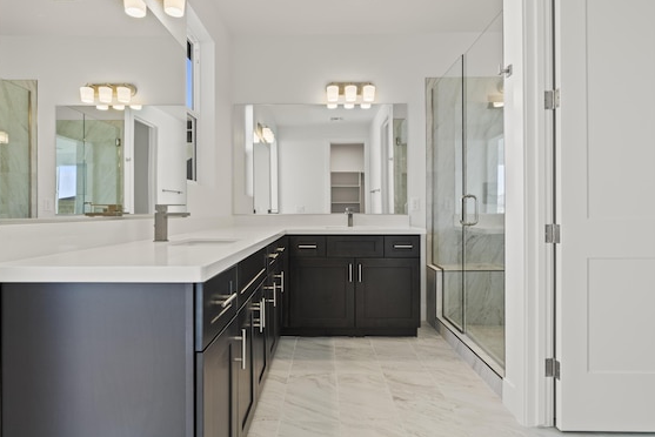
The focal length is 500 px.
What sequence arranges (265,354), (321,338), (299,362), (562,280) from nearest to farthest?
(562,280) < (265,354) < (299,362) < (321,338)

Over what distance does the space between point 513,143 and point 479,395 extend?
4.26 ft

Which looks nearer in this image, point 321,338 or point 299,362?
point 299,362

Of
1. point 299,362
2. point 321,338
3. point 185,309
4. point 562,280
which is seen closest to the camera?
point 185,309

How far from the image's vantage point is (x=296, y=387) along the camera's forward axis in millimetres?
2739

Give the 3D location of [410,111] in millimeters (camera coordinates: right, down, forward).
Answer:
(726, -936, 4394)

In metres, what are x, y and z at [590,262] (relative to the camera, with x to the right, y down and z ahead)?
(1.13, 0.19, 2.18)

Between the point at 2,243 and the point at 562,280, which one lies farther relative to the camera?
the point at 562,280

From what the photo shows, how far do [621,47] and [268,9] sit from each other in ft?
8.30

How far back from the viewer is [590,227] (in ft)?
7.13

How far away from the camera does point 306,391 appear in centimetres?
267

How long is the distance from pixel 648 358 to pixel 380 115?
284 cm

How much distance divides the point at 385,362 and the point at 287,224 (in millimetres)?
1643

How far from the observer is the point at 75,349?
1.28 meters

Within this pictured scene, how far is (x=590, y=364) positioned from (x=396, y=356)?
1393mm

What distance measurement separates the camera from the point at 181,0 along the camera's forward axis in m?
2.74

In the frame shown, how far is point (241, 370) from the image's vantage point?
1.86 metres

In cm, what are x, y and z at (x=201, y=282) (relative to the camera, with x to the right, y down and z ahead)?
(-32, 16, 127)

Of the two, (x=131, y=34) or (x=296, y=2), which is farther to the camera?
(x=296, y=2)

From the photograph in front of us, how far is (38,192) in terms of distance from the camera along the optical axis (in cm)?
153

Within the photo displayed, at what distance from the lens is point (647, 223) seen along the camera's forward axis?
2.17m

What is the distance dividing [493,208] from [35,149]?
232 centimetres

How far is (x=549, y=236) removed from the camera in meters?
2.22
